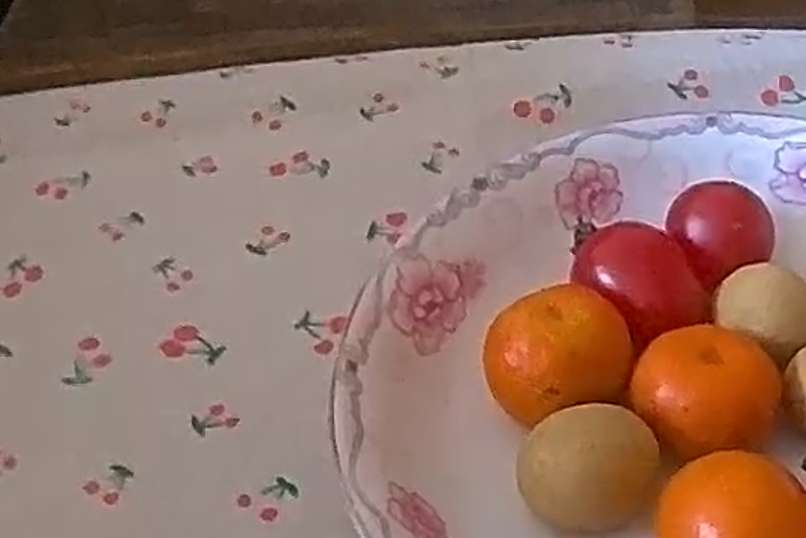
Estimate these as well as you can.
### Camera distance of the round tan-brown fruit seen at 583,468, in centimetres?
23.1 centimetres

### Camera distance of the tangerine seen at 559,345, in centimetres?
24.6 centimetres

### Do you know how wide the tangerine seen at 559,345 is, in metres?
0.034 metres

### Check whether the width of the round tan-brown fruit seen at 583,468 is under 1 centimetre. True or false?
False

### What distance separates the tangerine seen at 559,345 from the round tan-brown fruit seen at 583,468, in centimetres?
3.0 centimetres

